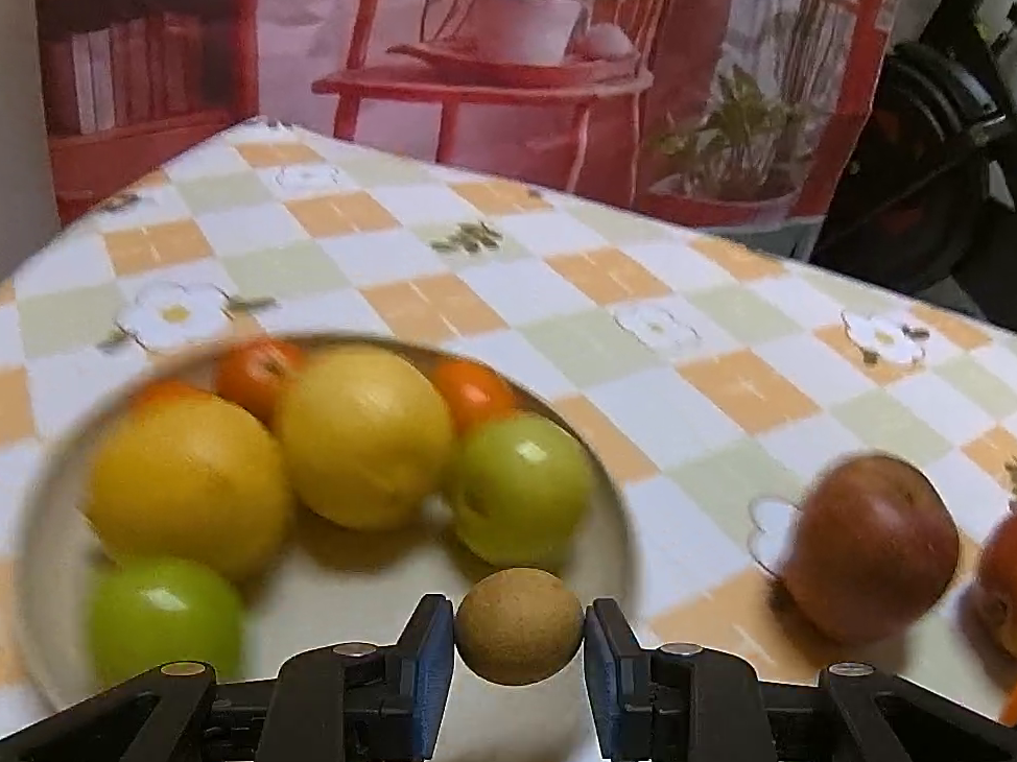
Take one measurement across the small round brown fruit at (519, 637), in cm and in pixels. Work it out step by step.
Real size ~ 2.3 cm
Edges: (519, 568), (519, 686)
Apparent size = 686 - 568 = 118 px
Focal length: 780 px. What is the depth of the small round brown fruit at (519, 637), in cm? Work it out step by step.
Distance from the camera = focal length * real size / apparent size = 780 * 2.3 / 118 = 15.2 cm
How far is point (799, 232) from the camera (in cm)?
133.0
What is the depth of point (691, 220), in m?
1.170
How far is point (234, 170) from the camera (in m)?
0.473
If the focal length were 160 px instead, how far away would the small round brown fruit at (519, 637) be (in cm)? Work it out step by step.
Distance from the camera = focal length * real size / apparent size = 160 * 2.3 / 118 = 3.1 cm
